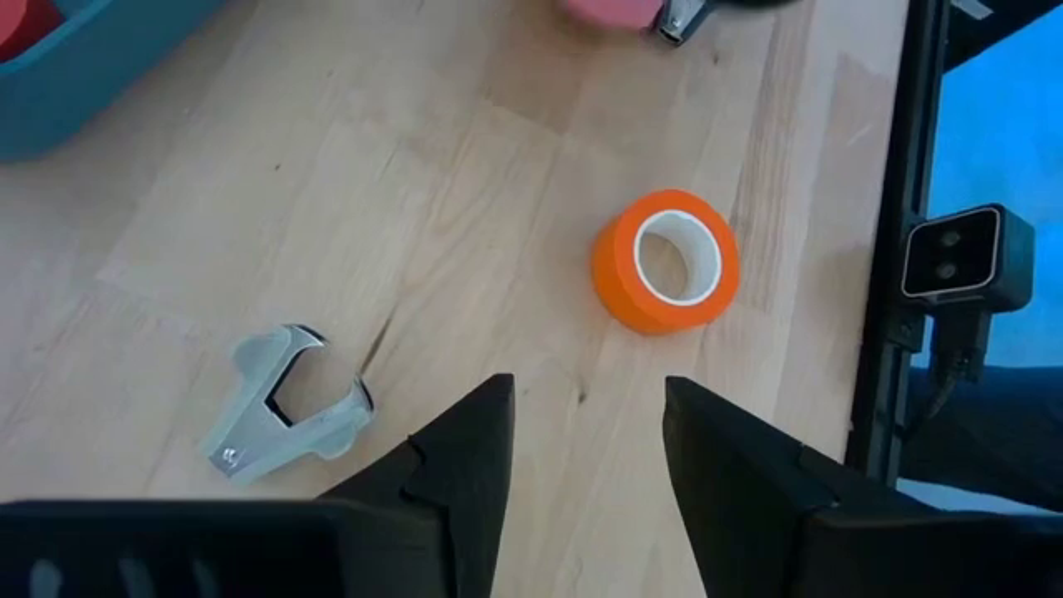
the orange tape roll at pixel x=670, y=215 grasp width (mm): 65
sensor-to-silver staple remover at pixel x=256, y=441 distance (mm): 178
the orange tape roll at pixel x=670, y=215 depth (mm): 235
